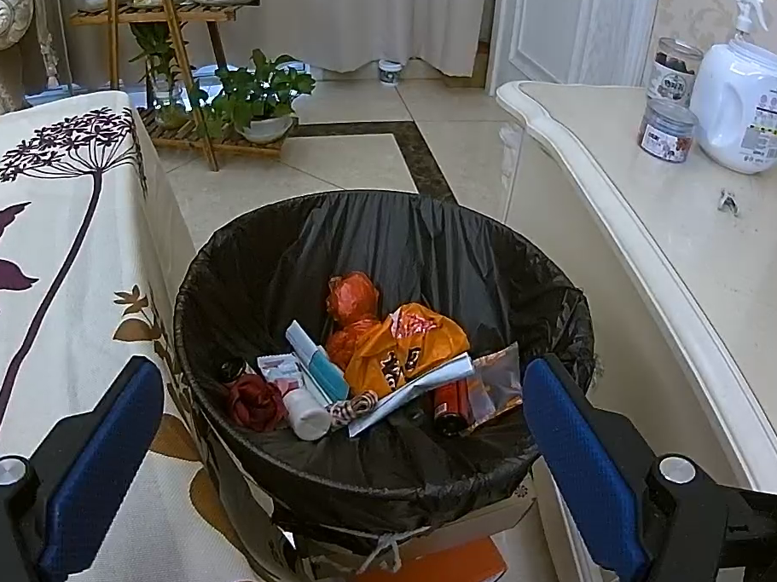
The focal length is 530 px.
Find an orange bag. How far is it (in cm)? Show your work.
Position in the image: (417, 338)
Edge pixels: (345, 377), (450, 319)
Apparent size = √((450 - 345)² + (377 - 319)²) = 120 px
Actual size ≈ 7.9 cm
Depth = focal length × actual size / apparent size = 530 × 7.9 / 120 = 34.9 cm
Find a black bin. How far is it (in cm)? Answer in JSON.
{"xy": [260, 277], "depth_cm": 40.0}
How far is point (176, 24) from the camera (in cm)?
126.1
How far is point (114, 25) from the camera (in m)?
1.278
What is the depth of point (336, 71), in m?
1.994
